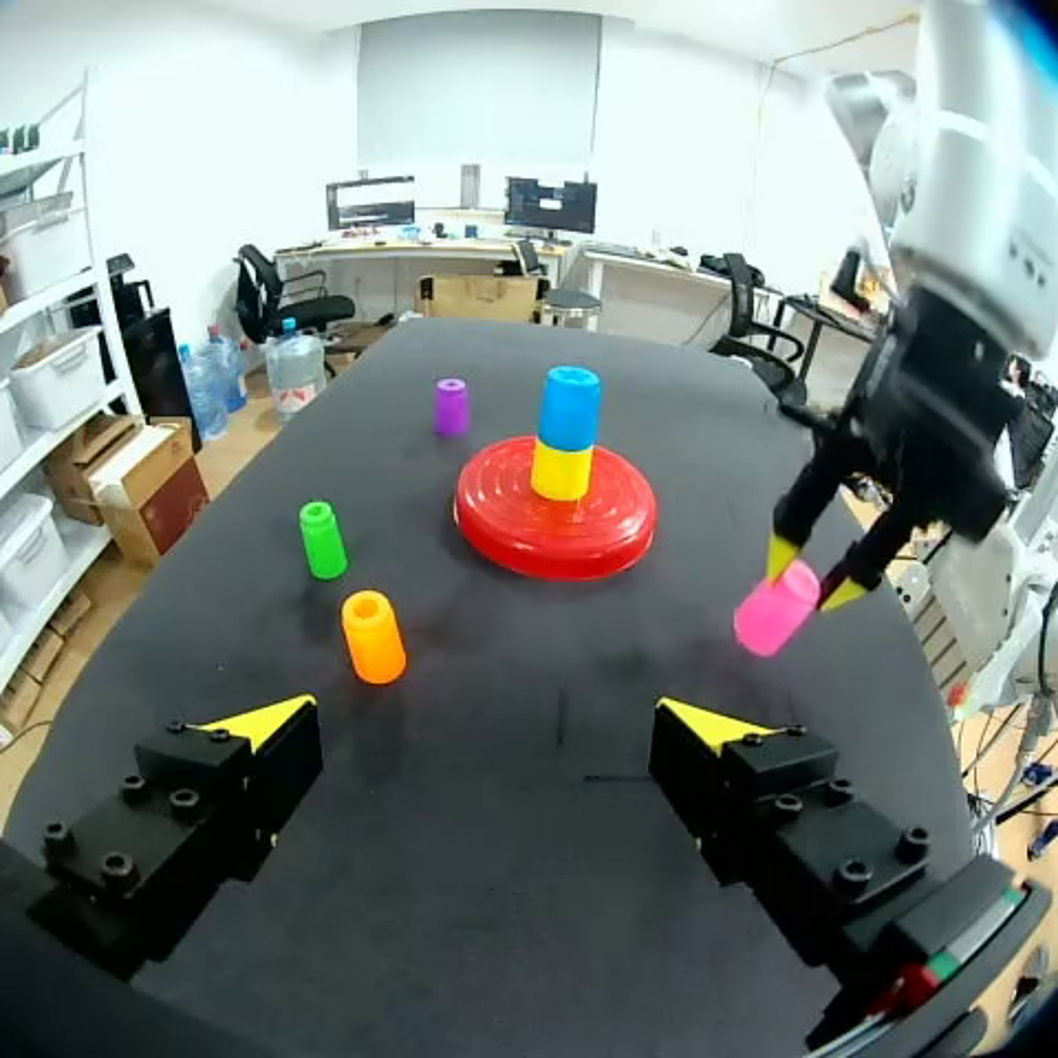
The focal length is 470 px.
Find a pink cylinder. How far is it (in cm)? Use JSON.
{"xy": [781, 605], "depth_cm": 24.5}
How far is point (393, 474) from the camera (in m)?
0.440
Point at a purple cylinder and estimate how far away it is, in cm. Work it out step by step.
Pixel: (452, 395)
Edges: (451, 380), (451, 435)
Span in the image = 435 - 380 = 55 px
Actual span ≈ 6.1 cm
Depth = focal length × actual span / span in the image = 470 × 6.1 / 55 = 52.1 cm
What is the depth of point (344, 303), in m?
2.408
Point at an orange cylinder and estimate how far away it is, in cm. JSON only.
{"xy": [369, 618], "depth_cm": 25.0}
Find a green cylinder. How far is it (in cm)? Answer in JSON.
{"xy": [325, 549], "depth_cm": 31.3}
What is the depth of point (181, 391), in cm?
175.3
